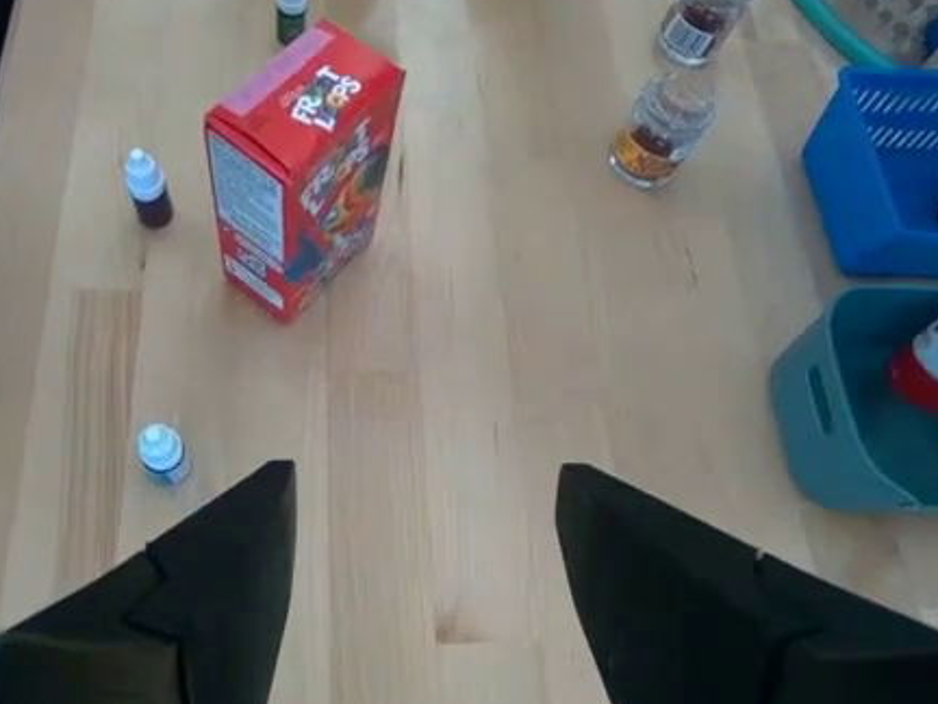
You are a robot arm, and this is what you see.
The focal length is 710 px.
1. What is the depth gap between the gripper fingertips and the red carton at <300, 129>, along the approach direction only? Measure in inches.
6.9
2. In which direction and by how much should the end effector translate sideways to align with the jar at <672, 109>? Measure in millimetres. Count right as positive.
149
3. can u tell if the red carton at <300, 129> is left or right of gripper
left
